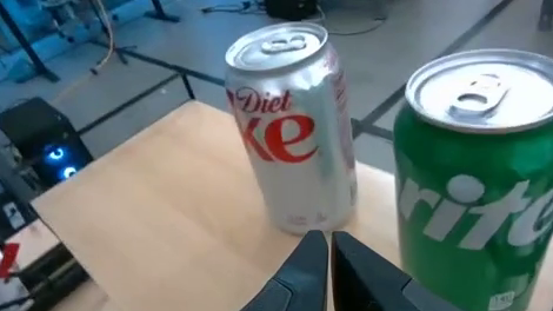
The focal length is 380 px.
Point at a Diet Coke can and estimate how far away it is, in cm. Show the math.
Position in the image: (291, 125)
Endpoints: (242, 135), (349, 121)
Span in the image = √((349 − 242)² + (135 − 121)²) = 108 px
True span ≈ 6.1 cm
Depth = focal length × true span / span in the image = 380 × 6.1 / 108 = 21.5 cm
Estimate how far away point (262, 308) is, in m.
0.064
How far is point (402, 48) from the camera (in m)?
2.604
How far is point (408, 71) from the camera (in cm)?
235.8
